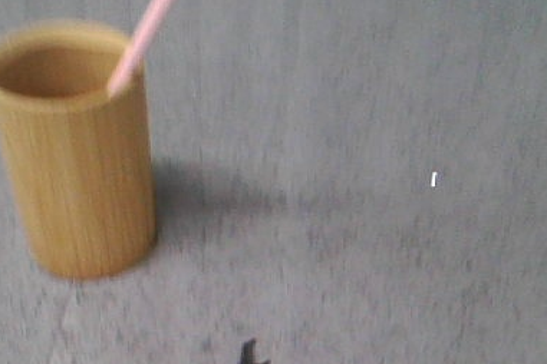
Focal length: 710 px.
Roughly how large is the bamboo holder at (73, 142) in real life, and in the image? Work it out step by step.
True span: about 14.4 cm
Edges: (47, 23), (116, 272)
Span in the image = sqrt((116 - 47)^2 + (272 - 23)^2) = 258 px
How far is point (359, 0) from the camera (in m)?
0.672
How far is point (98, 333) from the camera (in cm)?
39.7
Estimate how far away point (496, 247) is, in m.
0.442
